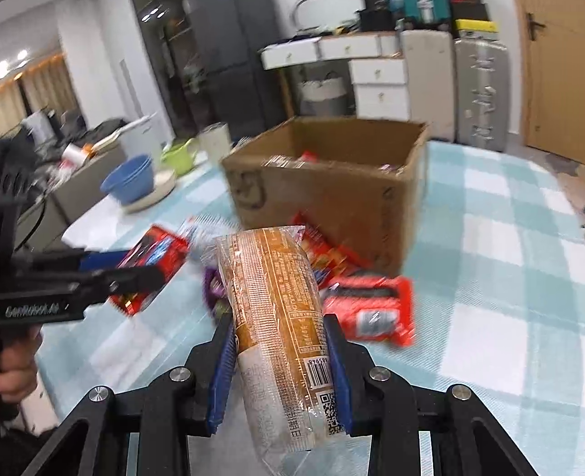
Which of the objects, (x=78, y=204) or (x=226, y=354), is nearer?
(x=226, y=354)

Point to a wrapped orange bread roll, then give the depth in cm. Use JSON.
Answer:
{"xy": [279, 330], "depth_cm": 10.7}

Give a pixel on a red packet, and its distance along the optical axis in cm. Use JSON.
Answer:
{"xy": [374, 309], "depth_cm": 21.6}

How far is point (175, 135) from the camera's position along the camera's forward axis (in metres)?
3.47

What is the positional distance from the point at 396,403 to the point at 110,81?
4549 millimetres

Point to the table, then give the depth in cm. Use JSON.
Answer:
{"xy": [515, 257], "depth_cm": 25.8}

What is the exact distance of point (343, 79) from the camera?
1969 millimetres

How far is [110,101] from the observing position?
3.05 m

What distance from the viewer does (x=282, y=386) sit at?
0.304 ft

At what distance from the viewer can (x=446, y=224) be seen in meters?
0.33

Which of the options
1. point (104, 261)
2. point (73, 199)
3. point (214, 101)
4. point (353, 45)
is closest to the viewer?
point (104, 261)

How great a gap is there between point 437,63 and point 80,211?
7.311 feet

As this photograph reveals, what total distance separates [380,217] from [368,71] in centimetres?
190.8

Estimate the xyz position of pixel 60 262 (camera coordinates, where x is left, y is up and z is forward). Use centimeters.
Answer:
(20.1, -1.8, 18.0)

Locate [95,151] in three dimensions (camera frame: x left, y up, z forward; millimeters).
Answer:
(1077, 495, 1205)

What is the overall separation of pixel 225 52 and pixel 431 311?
2.76m

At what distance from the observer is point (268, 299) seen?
0.385 feet

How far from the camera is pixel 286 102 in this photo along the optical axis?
2.44 m

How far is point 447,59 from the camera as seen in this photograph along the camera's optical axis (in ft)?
4.23

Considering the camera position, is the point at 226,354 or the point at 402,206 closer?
the point at 226,354
